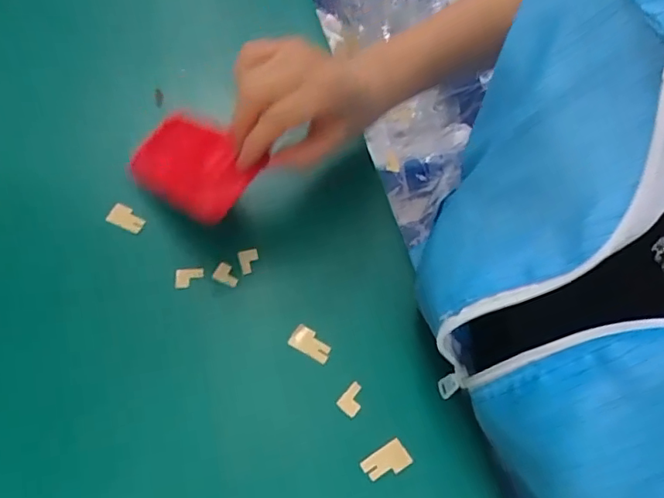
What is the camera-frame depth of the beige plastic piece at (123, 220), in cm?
39.4
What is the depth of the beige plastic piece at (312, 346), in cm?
35.0
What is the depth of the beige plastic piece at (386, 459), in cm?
31.3
